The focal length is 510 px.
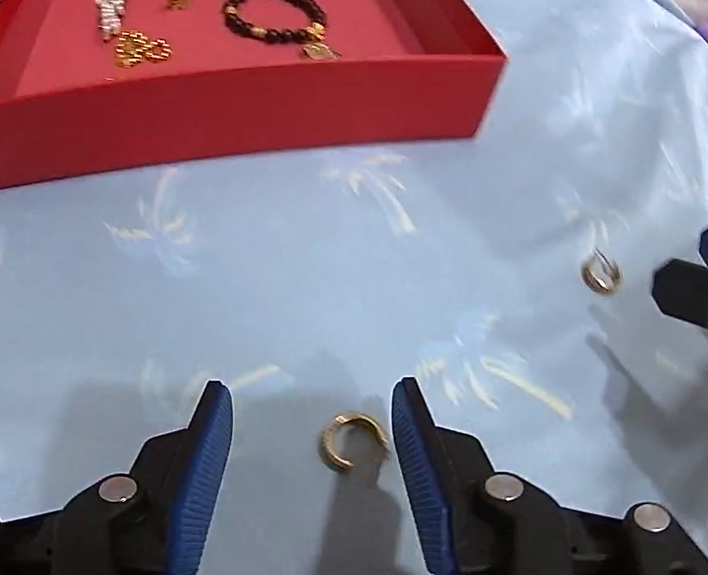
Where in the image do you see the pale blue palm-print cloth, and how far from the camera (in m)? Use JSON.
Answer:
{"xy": [227, 285], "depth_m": 0.169}

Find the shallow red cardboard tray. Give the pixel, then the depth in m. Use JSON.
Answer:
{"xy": [227, 137], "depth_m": 0.200}

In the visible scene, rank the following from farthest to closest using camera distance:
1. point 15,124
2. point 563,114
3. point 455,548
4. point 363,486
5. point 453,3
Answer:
point 563,114 → point 453,3 → point 15,124 → point 363,486 → point 455,548

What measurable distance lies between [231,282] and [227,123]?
0.228 ft

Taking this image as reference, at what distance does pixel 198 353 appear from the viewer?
0.15 m

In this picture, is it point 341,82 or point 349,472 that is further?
point 341,82

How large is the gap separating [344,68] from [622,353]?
151 millimetres

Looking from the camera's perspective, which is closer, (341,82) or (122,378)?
(122,378)

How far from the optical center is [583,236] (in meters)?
0.20

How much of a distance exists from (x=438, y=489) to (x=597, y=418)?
98 mm

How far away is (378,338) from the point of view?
0.16 metres

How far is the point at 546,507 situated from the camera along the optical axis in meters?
0.07

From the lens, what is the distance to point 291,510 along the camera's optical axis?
0.13 metres

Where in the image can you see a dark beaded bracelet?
(274, 15)

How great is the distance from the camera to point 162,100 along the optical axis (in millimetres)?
174

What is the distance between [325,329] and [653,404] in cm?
12.1

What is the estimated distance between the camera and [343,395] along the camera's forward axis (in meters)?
0.15

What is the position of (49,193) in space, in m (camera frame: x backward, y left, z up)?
(-0.186, 0.129, 0.039)

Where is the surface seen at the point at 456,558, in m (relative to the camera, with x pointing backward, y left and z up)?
(-0.066, -0.016, -0.040)

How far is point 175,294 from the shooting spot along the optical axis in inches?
6.44
